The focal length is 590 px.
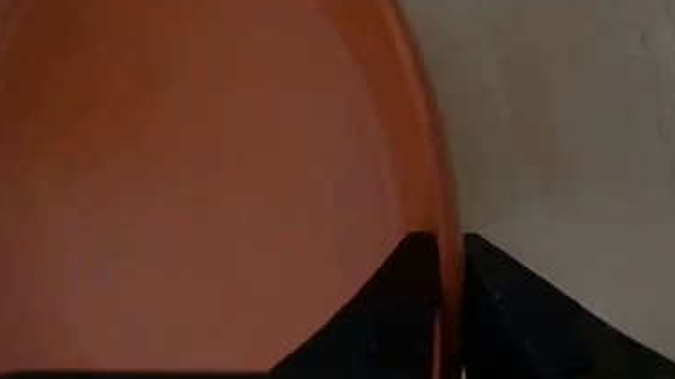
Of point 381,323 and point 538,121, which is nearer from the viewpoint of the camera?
point 381,323

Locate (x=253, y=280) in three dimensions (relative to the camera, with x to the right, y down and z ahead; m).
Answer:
(-0.018, 0.020, 0.135)

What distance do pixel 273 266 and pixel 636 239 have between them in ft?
0.336

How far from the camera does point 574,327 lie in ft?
0.222

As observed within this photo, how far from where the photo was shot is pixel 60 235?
0.168m

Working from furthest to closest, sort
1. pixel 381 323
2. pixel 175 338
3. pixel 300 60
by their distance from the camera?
pixel 175 338 → pixel 300 60 → pixel 381 323

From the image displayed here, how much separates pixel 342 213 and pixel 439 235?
0.090 ft

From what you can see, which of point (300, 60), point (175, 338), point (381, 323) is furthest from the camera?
point (175, 338)

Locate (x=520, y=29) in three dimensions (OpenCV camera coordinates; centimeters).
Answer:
(5.0, -4.4, 15.3)

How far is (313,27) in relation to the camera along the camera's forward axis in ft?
0.389

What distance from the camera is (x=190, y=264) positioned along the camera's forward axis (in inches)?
5.69

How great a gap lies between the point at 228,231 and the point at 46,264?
0.065 m

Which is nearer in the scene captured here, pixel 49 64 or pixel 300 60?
pixel 300 60

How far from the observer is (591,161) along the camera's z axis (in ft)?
0.515

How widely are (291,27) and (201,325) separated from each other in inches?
2.87

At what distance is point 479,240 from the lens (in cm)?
10.0

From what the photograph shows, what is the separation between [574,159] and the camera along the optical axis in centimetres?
15.8

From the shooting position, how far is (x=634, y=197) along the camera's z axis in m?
0.156

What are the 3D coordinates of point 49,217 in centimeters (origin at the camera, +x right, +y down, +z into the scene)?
(-7.8, 0.7, 16.9)

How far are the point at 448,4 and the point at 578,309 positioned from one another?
107mm

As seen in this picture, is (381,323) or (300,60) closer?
(381,323)

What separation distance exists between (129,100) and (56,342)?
0.230 feet

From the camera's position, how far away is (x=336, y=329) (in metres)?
0.070
